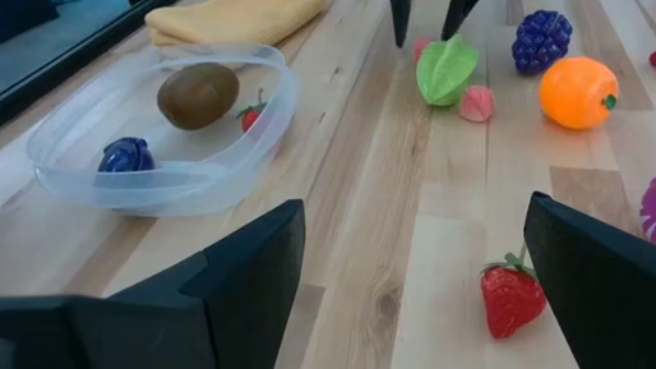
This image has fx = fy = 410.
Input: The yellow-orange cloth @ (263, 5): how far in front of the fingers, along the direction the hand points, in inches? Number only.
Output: 16.5
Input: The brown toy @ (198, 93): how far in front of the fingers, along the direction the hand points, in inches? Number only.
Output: 8.6
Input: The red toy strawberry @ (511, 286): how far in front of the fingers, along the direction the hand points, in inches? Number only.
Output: 2.6
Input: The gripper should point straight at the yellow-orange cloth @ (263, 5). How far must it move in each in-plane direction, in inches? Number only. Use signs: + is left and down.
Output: [+5.7, -1.7]
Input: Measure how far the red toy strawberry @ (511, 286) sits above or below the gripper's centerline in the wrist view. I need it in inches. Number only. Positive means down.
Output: +3.0
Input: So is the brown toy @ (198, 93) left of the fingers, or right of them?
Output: left
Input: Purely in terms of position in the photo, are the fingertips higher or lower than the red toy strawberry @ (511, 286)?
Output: higher
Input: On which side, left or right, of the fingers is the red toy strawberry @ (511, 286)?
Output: right
